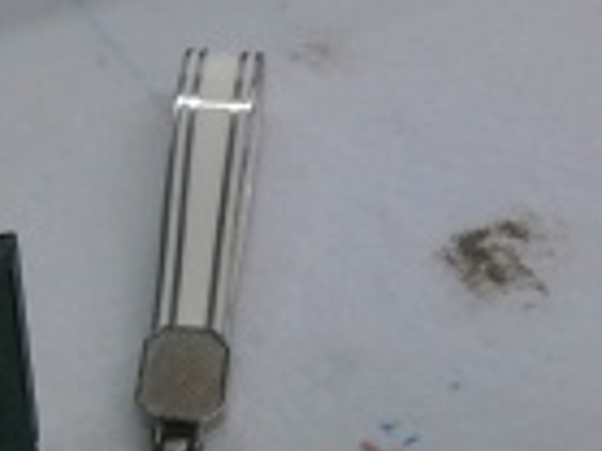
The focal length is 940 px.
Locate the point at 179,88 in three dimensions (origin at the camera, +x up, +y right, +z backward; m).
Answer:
(0.031, -0.027, -0.214)

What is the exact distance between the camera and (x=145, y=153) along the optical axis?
8.63 inches

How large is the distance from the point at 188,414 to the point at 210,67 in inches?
3.36

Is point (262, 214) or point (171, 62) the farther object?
point (171, 62)

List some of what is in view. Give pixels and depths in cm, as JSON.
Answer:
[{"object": "silver keychain", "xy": [197, 366], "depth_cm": 17.5}]

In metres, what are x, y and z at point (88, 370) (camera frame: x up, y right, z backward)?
(-0.028, -0.041, -0.184)

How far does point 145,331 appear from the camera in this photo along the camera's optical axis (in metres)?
0.190

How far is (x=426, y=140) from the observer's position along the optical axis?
225 mm

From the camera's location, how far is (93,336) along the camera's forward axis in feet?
0.621

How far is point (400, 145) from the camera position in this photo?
8.79 inches

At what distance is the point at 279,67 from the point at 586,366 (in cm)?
10.6

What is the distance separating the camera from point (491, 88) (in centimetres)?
23.7

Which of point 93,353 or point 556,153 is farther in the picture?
point 556,153

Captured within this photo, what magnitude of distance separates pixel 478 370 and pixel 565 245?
39mm

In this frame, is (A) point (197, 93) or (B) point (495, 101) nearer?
(A) point (197, 93)

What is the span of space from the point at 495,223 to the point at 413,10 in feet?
0.239

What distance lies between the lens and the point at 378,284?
0.654 ft

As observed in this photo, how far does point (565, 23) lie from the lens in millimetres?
253
